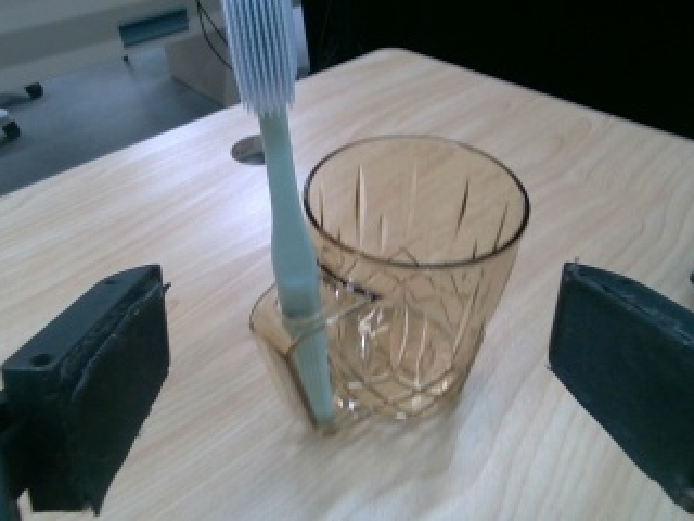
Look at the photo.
The point at (389, 324) lies at roughly 6.3 in from the camera.
The camera's distance to the point at (98, 33) comes out to 47.2 in.
In this image, the depth of the point at (686, 55) is roughly 34.9 in.
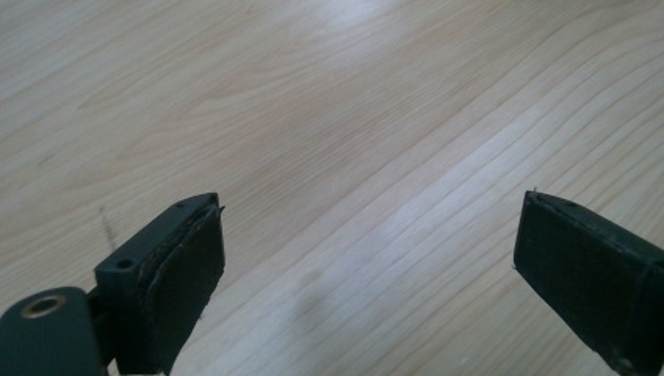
The point at (180, 91) lies at roughly 8.3 in from the camera.
The camera's distance to the point at (353, 348) comes out to 5.3 in.
In this image, the depth of the point at (357, 342) is roughly 5.4 in.
